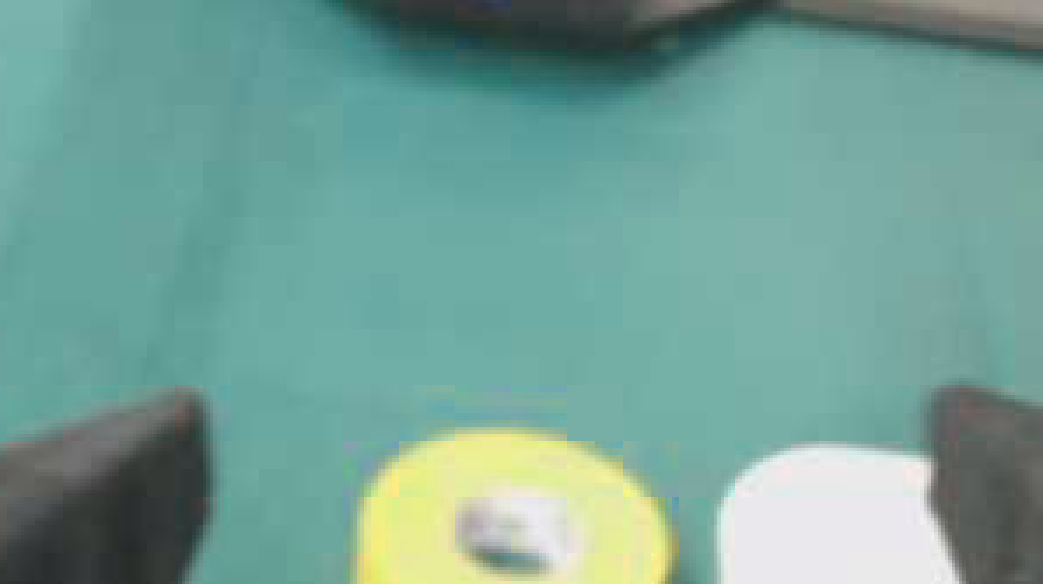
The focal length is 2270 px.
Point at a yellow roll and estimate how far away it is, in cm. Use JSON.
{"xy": [519, 557], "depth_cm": 55.4}
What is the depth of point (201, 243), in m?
0.64
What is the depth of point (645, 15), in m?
0.75
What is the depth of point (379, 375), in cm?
60.4
